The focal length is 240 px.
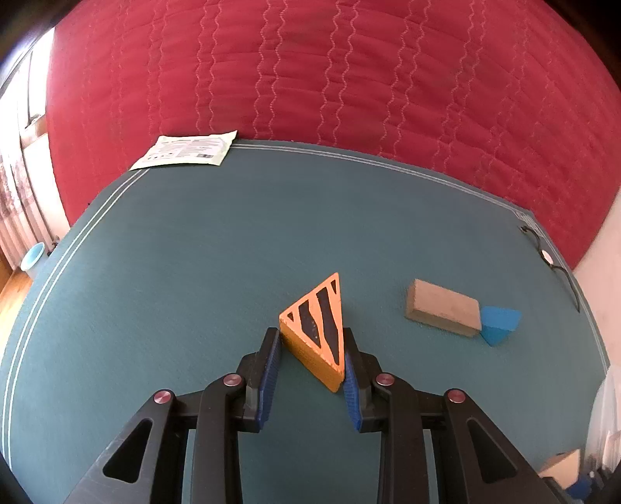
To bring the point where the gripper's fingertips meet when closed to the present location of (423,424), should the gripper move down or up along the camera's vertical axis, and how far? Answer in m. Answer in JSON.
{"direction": "down", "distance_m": 0.017}

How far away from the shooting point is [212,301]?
0.143m

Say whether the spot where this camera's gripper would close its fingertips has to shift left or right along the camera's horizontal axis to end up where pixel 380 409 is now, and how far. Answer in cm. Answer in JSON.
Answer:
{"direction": "right", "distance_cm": 2.2}

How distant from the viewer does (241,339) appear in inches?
5.11

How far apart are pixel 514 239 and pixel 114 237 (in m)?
0.490

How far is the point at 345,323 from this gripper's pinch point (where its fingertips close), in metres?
0.026

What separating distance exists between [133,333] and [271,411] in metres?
0.097

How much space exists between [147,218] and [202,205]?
5.6cm

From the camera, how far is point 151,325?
0.406ft

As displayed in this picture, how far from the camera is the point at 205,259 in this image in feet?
0.535

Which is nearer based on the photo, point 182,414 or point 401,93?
point 182,414

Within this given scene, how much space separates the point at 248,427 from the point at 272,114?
1.201 feet

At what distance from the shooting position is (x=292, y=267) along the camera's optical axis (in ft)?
0.556

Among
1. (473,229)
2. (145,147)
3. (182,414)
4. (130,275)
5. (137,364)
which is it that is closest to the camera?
(182,414)

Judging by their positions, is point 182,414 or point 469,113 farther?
point 469,113

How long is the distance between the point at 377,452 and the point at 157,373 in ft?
0.412

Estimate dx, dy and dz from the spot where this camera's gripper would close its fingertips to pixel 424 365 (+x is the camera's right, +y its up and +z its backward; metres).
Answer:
(0.071, -0.022, -0.002)

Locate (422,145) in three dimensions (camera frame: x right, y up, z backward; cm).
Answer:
(17.5, 20.7, -31.6)

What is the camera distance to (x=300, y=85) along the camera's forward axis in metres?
0.262

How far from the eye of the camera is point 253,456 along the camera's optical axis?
3.51 inches

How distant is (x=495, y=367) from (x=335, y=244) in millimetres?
162

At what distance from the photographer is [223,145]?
0.922 ft

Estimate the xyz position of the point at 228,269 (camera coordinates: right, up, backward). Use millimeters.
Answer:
(-58, 4, -160)

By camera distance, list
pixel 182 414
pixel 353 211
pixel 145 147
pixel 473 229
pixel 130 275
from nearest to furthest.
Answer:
pixel 182 414 < pixel 130 275 < pixel 353 211 < pixel 473 229 < pixel 145 147

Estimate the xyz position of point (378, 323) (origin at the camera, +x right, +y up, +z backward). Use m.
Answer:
(0.042, -0.031, -0.149)

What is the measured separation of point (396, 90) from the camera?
26.0cm

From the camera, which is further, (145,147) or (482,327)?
(145,147)
